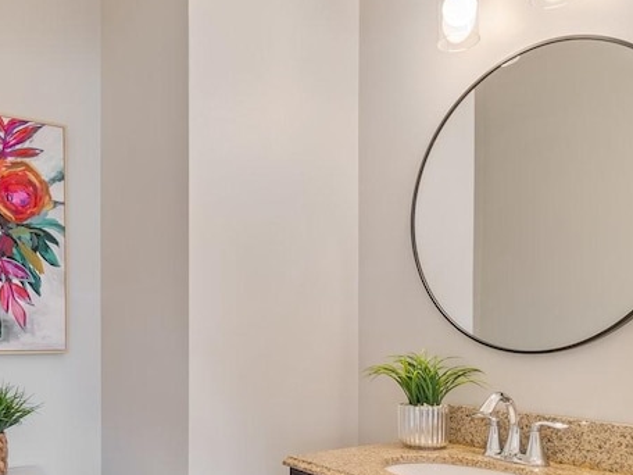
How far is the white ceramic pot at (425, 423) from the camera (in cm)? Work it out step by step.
Edges: (398, 425), (447, 425)
Physical size ≈ 12.7 cm
Apparent size = 447 - 398 = 49 px
Focal length ≈ 640 px
Distance = focal length * physical size / apparent size = 640 * 12.7 / 49 = 165.9 cm
